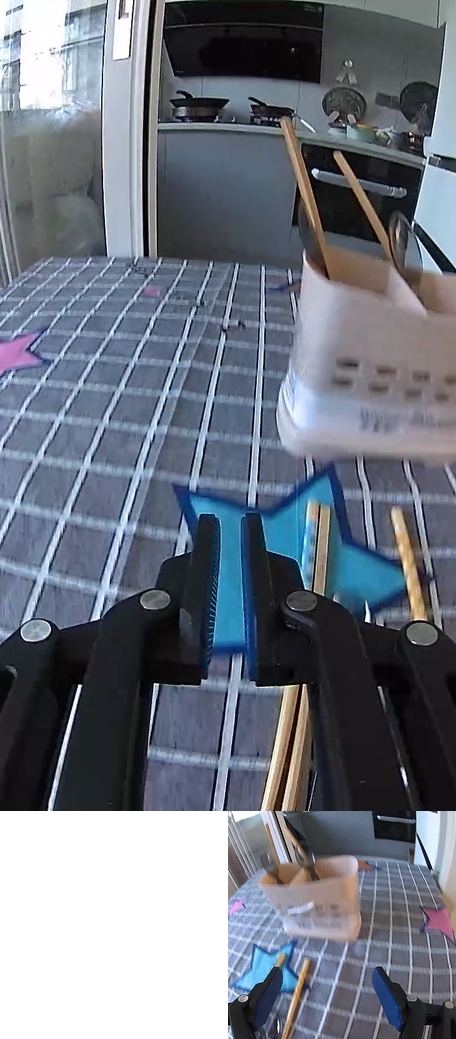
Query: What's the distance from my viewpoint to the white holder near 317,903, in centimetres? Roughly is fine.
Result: 20
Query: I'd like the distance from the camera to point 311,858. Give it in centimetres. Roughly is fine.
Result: 22
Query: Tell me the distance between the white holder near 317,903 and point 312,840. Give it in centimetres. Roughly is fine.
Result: 214
